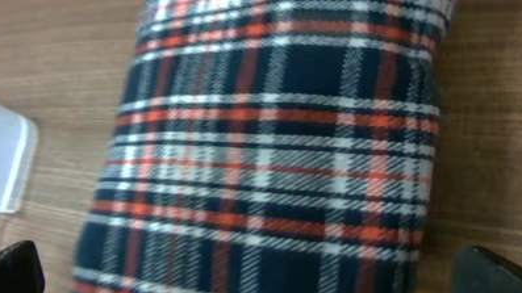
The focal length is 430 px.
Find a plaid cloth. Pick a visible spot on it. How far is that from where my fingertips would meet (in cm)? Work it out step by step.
Where the fingertips would meet: at (256, 265), depth ≈ 9.5 cm
Plaid cloth: at (251, 239), depth ≈ 14.9 cm
Ahead = object depth - fingertip depth = 14.9 - 9.5 = 5.4 cm
Right of the fingertips ≈ -0.2 cm
Down from the fingertips ≈ 1.1 cm
Distance = √(ahead² + right² + down²) = √(5.4² + (-0.2)² + 1.1²) = 5.5 cm
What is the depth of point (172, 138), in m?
0.172
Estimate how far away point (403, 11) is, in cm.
15.6
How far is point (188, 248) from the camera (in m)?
0.157
